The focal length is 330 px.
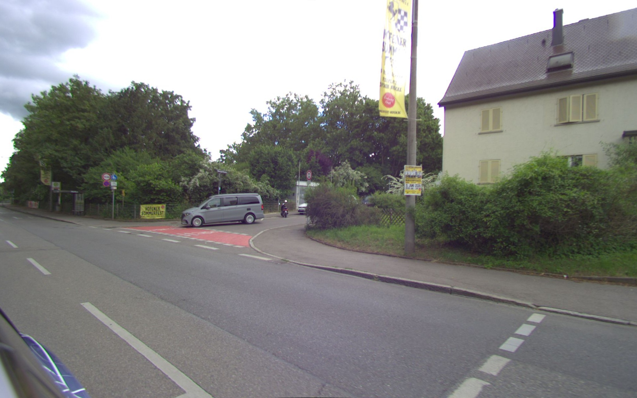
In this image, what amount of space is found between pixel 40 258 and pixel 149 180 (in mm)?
15000

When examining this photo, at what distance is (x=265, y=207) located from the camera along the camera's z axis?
2176cm

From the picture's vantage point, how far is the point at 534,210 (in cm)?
749

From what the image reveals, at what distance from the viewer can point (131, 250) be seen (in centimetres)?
1172

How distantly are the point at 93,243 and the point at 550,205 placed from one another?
15535 mm

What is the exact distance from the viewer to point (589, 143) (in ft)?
52.6

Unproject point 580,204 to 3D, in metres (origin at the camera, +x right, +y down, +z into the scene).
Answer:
(5.92, 0.13, 7.36)

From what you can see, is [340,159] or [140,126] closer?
[140,126]

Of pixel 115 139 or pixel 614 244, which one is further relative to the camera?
pixel 115 139

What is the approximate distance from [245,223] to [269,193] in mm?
7995

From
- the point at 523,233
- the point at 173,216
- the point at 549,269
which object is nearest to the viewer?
the point at 549,269

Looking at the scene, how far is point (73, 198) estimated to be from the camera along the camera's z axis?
3450 cm

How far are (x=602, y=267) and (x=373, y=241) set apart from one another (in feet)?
19.8

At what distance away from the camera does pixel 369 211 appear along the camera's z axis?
14.3 m

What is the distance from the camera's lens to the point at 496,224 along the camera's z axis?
8203mm

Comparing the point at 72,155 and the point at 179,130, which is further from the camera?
the point at 179,130

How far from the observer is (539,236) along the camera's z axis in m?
7.98

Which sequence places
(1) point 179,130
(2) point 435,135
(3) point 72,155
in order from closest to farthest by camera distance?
(3) point 72,155, (1) point 179,130, (2) point 435,135

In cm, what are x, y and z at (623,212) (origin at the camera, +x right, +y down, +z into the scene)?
(694, 32, 740)

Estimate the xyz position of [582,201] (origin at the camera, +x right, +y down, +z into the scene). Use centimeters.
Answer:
(586, 7, 721)

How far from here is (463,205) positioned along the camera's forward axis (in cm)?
905

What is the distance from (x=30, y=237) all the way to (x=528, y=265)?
65.4 feet

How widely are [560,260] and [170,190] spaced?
76.2ft
